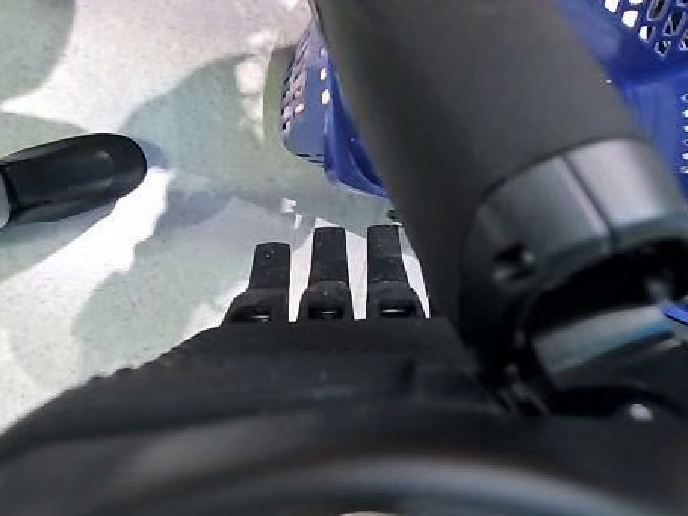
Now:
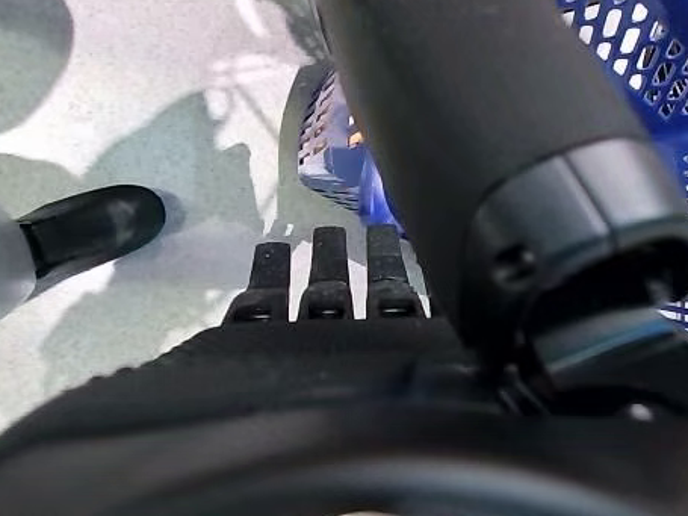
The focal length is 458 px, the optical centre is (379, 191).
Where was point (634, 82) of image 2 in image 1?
[627, 19]
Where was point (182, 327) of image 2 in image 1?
[165, 276]
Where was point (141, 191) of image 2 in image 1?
[120, 140]
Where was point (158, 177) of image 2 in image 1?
[137, 125]
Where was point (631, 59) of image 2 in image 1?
out of view
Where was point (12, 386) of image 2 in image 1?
out of view
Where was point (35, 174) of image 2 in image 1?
[11, 118]
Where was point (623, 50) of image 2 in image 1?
out of view
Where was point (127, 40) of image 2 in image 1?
out of view
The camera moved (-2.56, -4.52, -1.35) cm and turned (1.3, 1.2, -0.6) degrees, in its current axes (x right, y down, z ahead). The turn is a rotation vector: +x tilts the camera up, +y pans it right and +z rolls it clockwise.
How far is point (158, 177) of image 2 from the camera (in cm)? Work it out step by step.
Same point in image 1: (137, 125)
Lens distortion: small
Without the rotation = (137, 125) rotated by (-1.3, -1.2, 0.6) degrees = (126, 132)
Disparity in y = 132 - 177 = -45 px
Pixels from centre = 132 - 191 = -59 px
Depth = (focal length * move down - pixels from centre * move ahead) / disparity = (458 * (-4.52) - (-59) * (-1.35)) / (-45) = (-2070.16 - 79.65) / (-45) = -2149.81 / (-45) = 47.8 cm
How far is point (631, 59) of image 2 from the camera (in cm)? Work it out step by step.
Same point in image 1: out of view, so can't triangulate
Depth by eye: about 44.5 cm
